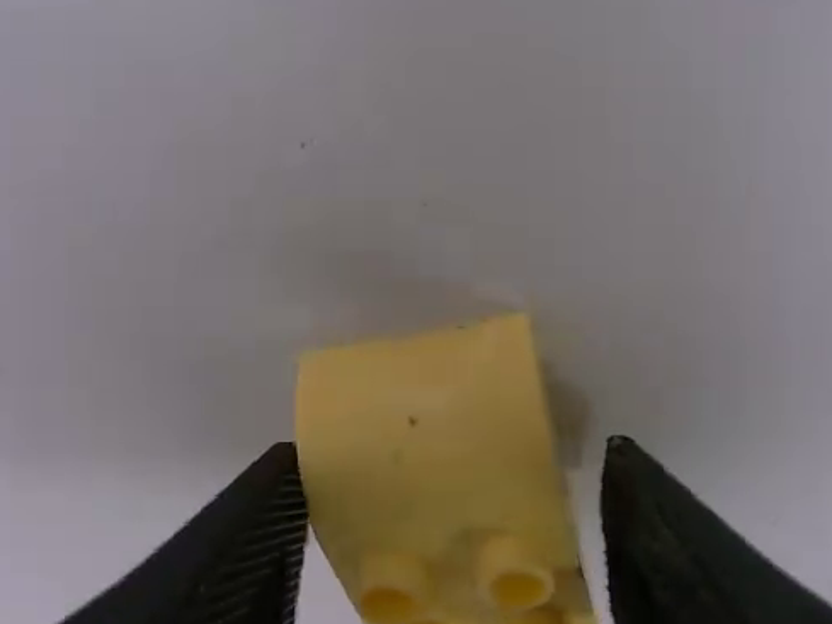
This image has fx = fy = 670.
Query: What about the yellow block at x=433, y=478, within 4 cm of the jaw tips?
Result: yes
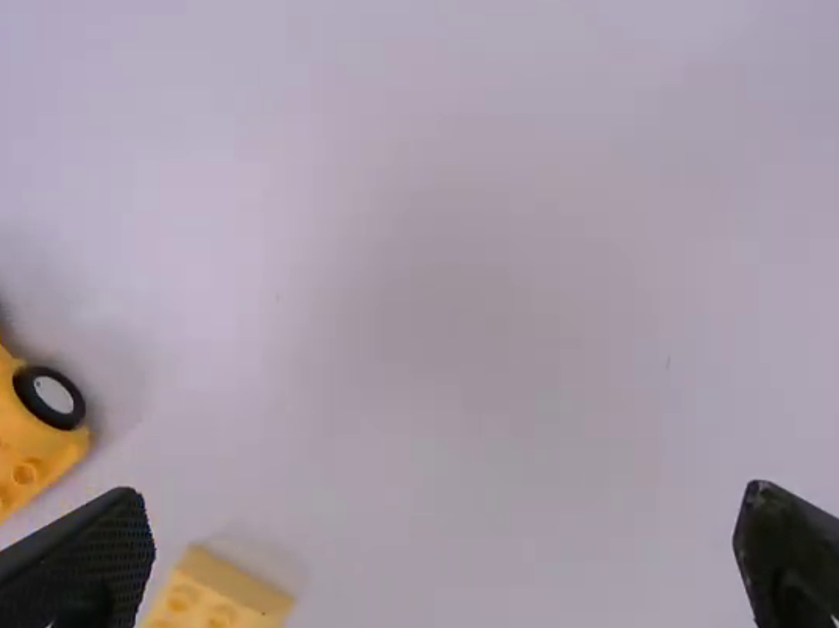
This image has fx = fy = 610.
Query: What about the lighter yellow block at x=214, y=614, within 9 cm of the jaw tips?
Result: no
